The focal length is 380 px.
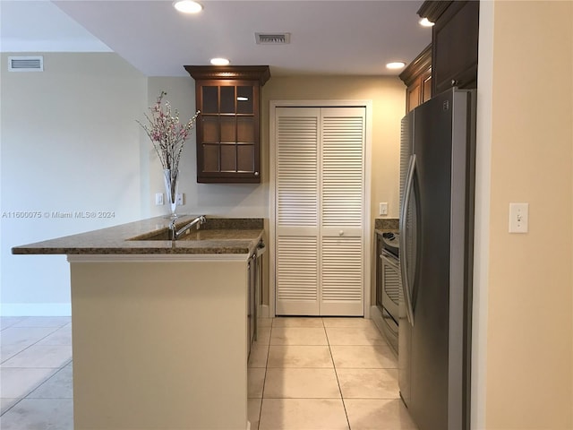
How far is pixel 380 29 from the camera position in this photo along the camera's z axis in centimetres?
258

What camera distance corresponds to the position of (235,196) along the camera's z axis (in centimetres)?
383

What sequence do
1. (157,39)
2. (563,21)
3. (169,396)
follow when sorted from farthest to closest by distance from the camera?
(157,39)
(169,396)
(563,21)

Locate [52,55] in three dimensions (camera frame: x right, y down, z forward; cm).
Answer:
(-234, -160, 381)

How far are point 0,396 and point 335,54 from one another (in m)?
3.33

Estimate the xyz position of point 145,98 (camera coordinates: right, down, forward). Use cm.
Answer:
(-143, -118, 387)

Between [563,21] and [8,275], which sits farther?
[8,275]

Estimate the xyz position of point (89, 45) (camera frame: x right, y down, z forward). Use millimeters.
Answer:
(-1951, -1677, 3777)

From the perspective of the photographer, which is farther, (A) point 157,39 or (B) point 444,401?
(A) point 157,39

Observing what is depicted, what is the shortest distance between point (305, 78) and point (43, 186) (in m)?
2.86

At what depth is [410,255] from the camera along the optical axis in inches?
80.4

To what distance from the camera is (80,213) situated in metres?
3.91

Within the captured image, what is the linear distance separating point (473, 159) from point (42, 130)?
3.99 meters

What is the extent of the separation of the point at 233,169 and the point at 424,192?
6.78 ft

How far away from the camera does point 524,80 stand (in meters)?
1.51

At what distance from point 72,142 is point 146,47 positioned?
5.11ft

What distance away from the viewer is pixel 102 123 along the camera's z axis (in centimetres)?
387

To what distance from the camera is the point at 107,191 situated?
12.8ft

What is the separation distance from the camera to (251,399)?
239 centimetres

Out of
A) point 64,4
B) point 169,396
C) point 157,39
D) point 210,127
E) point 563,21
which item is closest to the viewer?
point 563,21

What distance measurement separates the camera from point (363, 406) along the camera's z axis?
232 cm

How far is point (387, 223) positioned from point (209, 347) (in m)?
2.45

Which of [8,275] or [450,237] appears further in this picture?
[8,275]
